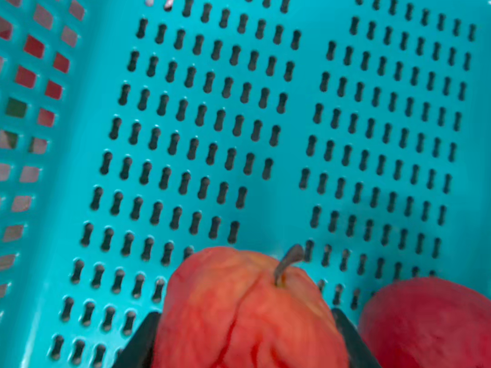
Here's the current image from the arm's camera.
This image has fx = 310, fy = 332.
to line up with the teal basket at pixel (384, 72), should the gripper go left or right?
right
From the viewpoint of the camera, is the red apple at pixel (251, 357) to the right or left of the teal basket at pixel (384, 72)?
left
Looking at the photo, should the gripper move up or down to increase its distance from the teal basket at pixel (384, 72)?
down
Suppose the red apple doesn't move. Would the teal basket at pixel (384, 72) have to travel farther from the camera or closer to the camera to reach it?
closer
